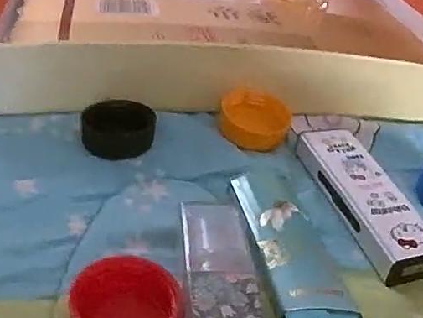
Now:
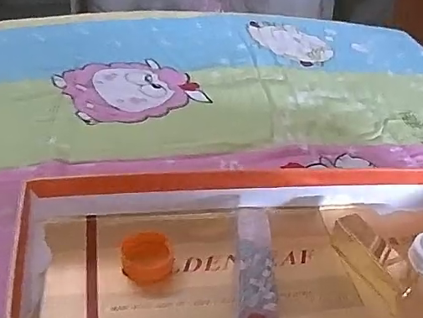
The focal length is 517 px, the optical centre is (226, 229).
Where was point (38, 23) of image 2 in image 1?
out of view
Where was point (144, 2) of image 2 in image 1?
out of view
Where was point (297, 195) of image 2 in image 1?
out of view
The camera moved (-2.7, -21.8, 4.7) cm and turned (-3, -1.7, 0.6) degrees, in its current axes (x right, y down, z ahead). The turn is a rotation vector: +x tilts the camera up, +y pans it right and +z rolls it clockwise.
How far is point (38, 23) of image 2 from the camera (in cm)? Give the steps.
Same point in image 1: out of view, so can't triangulate
Depth: about 51.7 cm
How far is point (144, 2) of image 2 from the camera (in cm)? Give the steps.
Same point in image 1: out of view, so can't triangulate
Depth: about 158.4 cm
